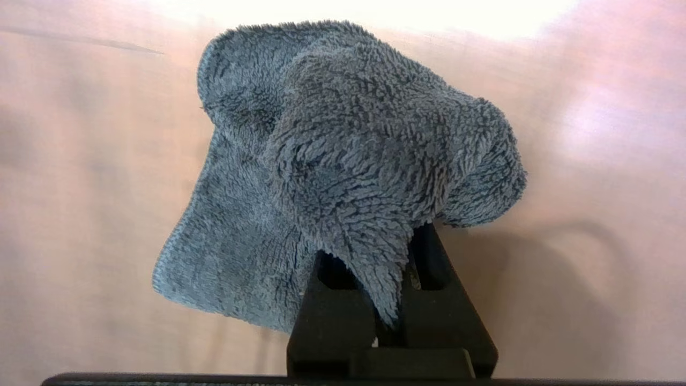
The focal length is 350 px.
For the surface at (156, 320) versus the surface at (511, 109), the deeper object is the surface at (156, 320).
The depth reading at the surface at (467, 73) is 5 in.
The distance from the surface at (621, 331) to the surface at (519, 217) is 3 in.
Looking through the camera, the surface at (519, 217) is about 6 in away.
